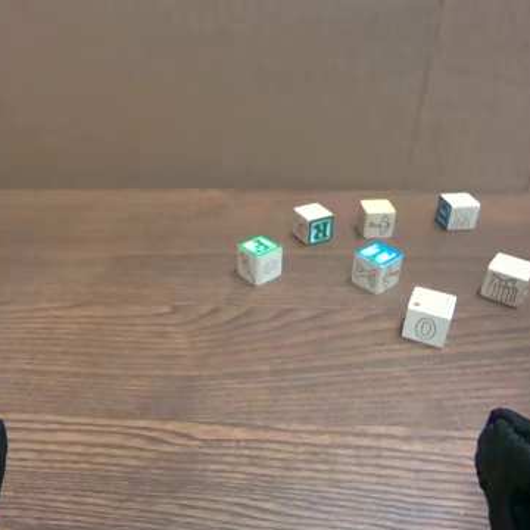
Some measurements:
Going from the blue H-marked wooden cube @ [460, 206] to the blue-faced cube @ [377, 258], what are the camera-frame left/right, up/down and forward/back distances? left by 4 in, down by 2 in, back by 3 in
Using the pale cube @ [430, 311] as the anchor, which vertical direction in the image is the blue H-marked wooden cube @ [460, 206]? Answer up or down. up
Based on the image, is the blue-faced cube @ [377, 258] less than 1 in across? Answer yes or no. no
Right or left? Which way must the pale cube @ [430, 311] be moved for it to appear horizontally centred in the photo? left
